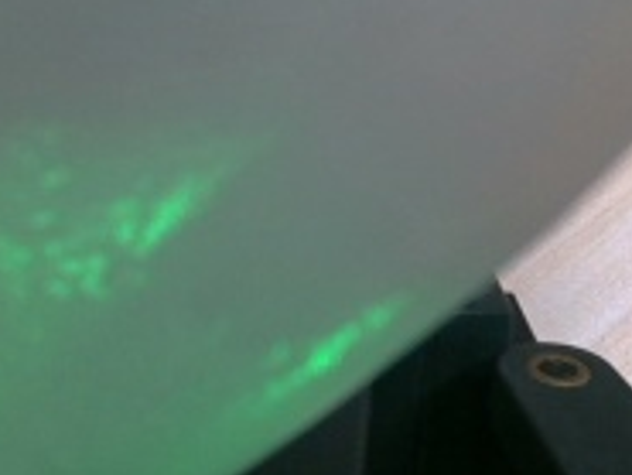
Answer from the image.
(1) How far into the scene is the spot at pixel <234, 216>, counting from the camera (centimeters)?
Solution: About 11.1 centimeters.
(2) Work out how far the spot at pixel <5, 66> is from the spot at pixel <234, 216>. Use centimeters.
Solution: About 6.3 centimeters apart.
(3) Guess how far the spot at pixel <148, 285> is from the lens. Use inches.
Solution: The camera is 4.0 inches from the spot at pixel <148, 285>.
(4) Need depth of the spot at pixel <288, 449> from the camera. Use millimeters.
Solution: About 65 millimeters.
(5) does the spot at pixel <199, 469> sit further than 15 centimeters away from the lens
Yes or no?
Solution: no
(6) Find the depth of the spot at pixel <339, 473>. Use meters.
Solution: Close to 0.061 meters.
